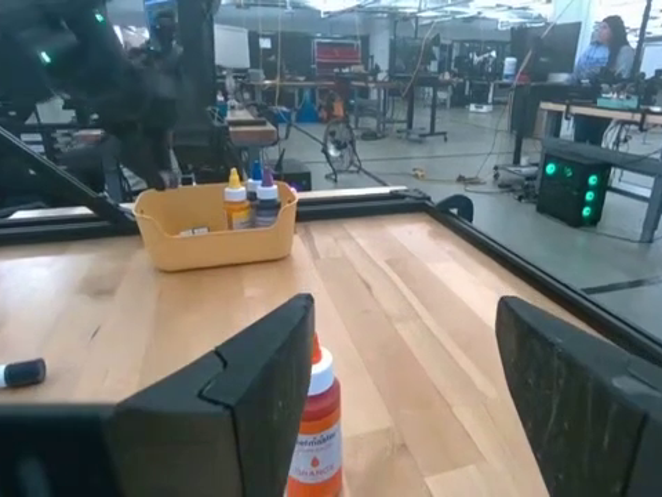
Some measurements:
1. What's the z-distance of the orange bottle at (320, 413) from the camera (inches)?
Maybe 9.5 inches.
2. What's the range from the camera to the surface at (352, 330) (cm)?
It's 44.6 centimetres away.
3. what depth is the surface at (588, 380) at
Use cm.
About 6.5 centimetres from the camera.
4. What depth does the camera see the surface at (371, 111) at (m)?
Close to 4.767 metres.
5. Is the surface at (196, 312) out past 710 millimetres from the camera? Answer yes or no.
No
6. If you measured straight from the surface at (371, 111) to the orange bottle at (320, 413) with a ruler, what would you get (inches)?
~189.4 inches
